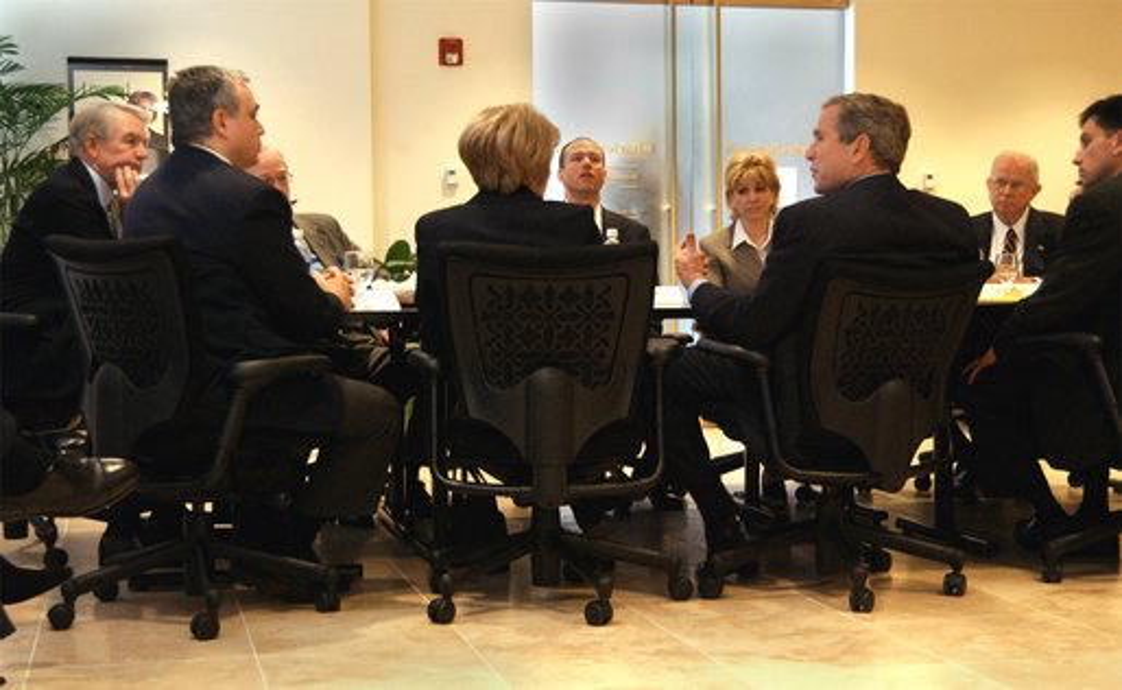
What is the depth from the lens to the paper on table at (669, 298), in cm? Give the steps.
Edges: (653, 298), (688, 297)
Actual size parallel to the image plane ~ 10.4 cm
Size in pixels = sqrt((688 - 653)**2 + (298 - 297)**2) = 35 px
Focal length ~ 1400 px
Distance = focal length * actual size / size in pixels = 1400 * 10.4 / 35 = 416.0 cm
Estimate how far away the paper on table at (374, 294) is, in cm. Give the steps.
Edges: (352, 307), (401, 306)
Actual size parallel to the image plane ~ 14.0 cm
Size in pixels = sqrt((401 - 352)**2 + (307 - 306)**2) = 49 px
Distance = focal length * actual size / size in pixels = 1400 * 14.0 / 49 = 400.0 cm
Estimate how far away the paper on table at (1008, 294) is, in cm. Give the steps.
Edges: (980, 292), (1034, 292)
Actual size parallel to the image plane ~ 16.6 cm
Size in pixels = 1034 - 980 = 54 px
Distance = focal length * actual size / size in pixels = 1400 * 16.6 / 54 = 430.4 cm
